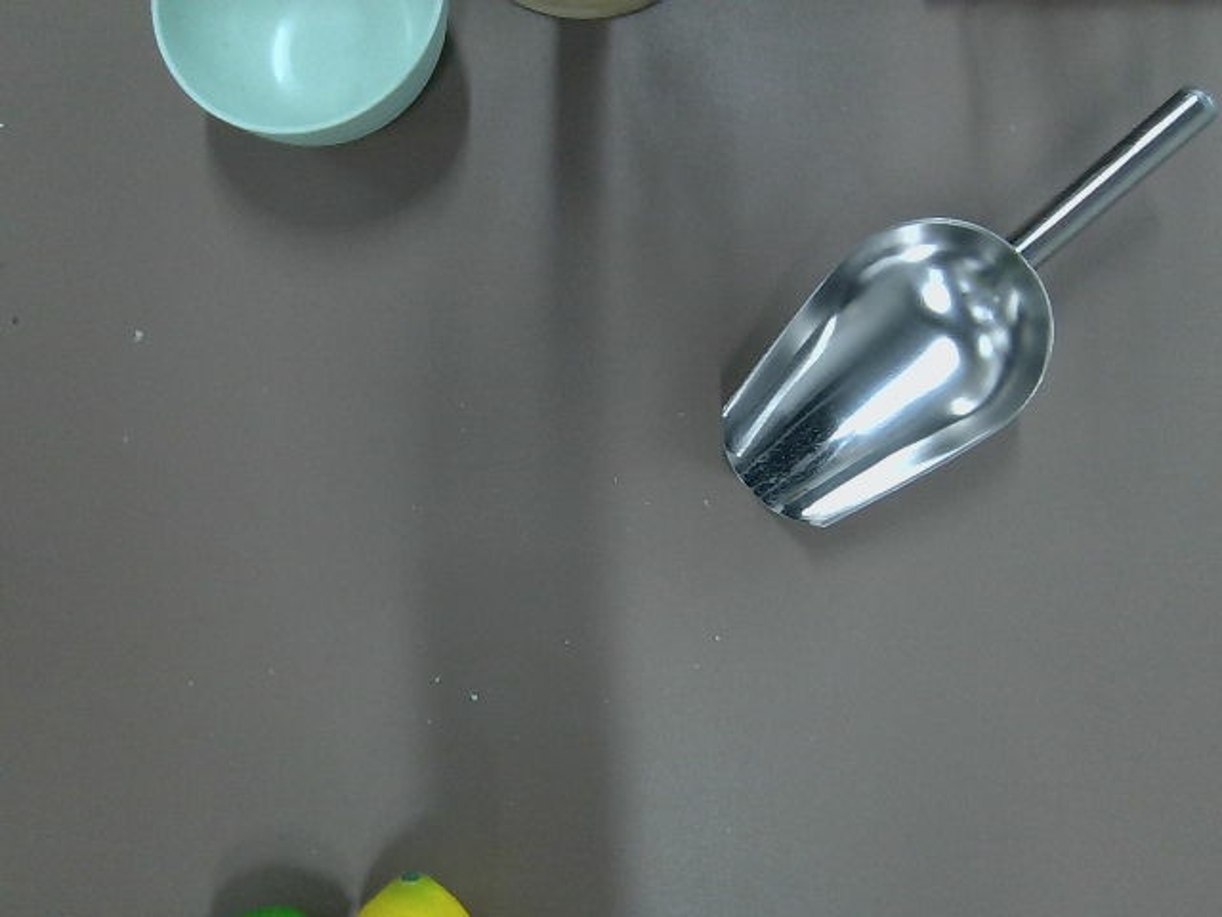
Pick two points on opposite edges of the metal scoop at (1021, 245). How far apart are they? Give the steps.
True size ~ 22.9 cm
Edge pixels: (766, 502), (1161, 106)
Size in the image = sqrt((1161 - 766)**2 + (502 - 106)**2) = 559 px
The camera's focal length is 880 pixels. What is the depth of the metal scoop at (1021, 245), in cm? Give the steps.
Depth = focal length * true size / size in the image = 880 * 22.9 / 559 = 36.1 cm
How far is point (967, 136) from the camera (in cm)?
41.4
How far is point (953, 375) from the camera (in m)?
0.387
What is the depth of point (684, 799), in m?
0.409
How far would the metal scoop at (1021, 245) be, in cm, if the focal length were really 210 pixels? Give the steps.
Depth = focal length * true size / size in the image = 210 * 22.9 / 559 = 8.6 cm
